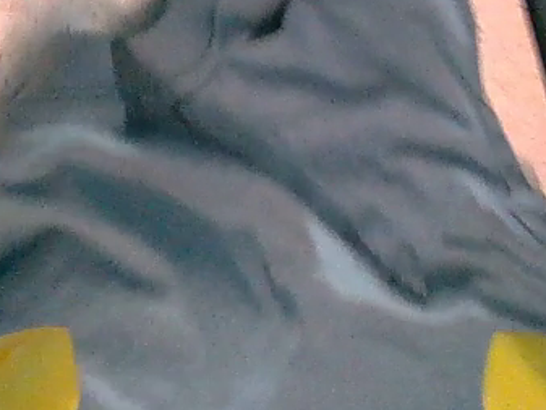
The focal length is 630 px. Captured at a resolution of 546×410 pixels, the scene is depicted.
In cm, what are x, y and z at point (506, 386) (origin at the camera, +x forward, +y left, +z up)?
(8.9, -3.2, -2.5)

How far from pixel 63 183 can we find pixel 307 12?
13.7 centimetres

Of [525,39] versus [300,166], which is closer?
[300,166]

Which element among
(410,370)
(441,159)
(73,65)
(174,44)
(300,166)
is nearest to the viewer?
(73,65)

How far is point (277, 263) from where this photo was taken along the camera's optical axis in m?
0.326

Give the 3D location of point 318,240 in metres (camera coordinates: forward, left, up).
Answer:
(0.341, -0.024, -0.018)

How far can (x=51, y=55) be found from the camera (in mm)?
224

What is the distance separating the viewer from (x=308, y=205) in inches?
12.96

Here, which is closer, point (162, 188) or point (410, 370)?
point (162, 188)

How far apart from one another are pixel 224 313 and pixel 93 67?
13.7cm

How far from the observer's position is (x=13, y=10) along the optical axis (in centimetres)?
21.1

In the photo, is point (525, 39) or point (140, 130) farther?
point (525, 39)

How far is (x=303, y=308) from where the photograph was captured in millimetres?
348

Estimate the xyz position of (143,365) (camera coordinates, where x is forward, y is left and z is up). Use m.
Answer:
(0.290, 0.058, -0.070)

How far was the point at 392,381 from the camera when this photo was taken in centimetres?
42.3

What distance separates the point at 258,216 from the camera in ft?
1.015

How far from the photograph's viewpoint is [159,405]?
30.3 centimetres

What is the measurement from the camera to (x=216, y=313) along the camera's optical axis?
0.309m

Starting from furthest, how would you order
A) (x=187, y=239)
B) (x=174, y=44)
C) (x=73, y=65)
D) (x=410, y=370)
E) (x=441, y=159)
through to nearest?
(x=410, y=370)
(x=441, y=159)
(x=187, y=239)
(x=174, y=44)
(x=73, y=65)

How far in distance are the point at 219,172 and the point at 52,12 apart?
0.336 feet

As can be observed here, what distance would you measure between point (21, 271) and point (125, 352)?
6.5 centimetres

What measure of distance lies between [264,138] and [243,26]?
0.055m

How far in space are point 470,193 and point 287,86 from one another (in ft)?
0.606
